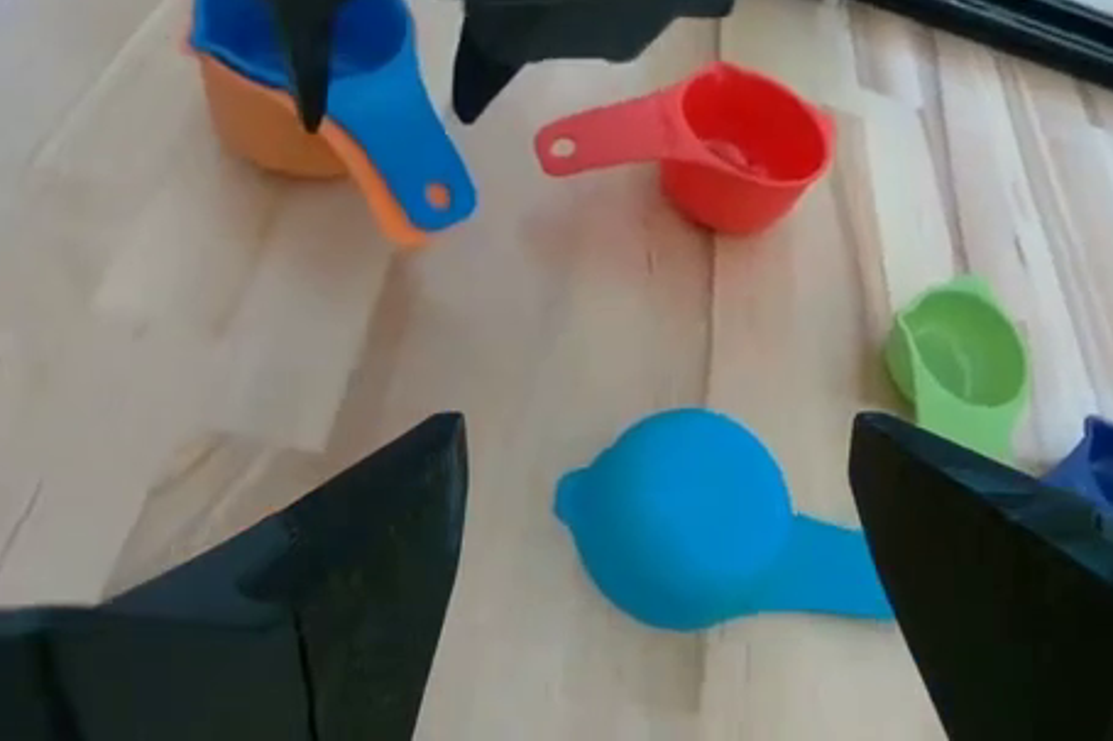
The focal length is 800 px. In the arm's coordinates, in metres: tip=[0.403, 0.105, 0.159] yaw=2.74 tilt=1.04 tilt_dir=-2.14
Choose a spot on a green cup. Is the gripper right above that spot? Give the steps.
Green cup: pixel (952, 348)
Spot straight below the gripper: (474, 700)
Offset right in the image ≈ 0.200 m
Offset up in the image ≈ 0.153 m
Image right, in the arm's axes = (cos(yaw), sin(yaw)) = (cos(2.74), sin(2.74)) = (-0.920, 0.391)
Image up, in the arm's axes = (-sin(yaw), cos(yaw)) = (-0.391, -0.920)
Move = offset right × image right + offset up × image up = 0.200 × (-0.920, 0.391) + 0.153 × (-0.391, -0.920) = (-0.244, -0.063) m
Target = tip + move = (0.403, 0.105) + (-0.244, -0.063) = (0.159, 0.042) m
Length of the move = √((-0.244)² + (-0.063)²) = 0.252 m
Lined up (within 0.02 m)? 0.252 ≥ 0.02, so no
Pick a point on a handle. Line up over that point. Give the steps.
Handle: pixel (632, 130)
Spot straight below the gripper: (474, 700)
Offset right in the image ≈ 0.039 m
Offset up in the image ≈ 0.218 m
Image right, in the arm's axes = (cos(yaw), sin(yaw)) = (cos(2.74), sin(2.74)) = (-0.920, 0.391)
Image up, in the arm's axes = (-sin(yaw), cos(yaw)) = (-0.391, -0.920)
Move = offset right × image right + offset up × image up = 0.039 × (-0.920, 0.391) + 0.218 × (-0.391, -0.920) = (-0.121, -0.185) m
Target = tip + move = (0.403, 0.105) + (-0.121, -0.185) = (0.282, -0.080) m
Length of the move = √((-0.121)² + (-0.185)²) = 0.221 m
Lined up already (within 0.02 m)? 0.221 ≥ 0.02, so no
